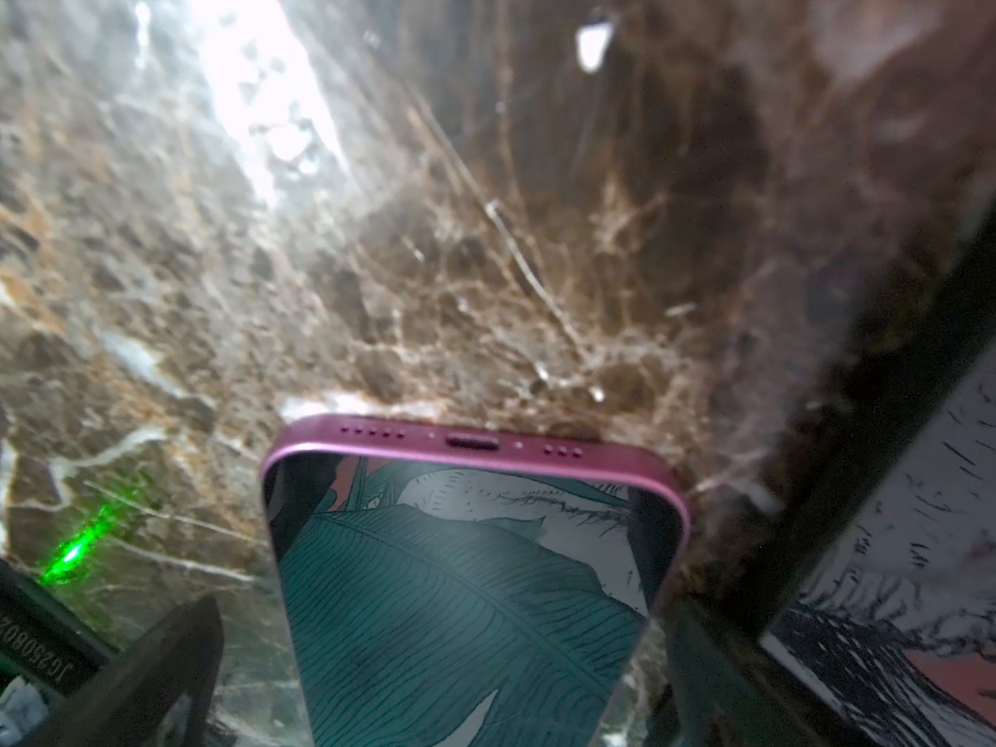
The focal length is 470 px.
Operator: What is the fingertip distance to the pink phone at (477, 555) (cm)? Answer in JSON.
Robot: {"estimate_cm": 1.8}
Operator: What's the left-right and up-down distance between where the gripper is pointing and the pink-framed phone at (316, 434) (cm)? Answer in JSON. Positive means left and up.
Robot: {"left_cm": 2.1, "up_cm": 4.4}
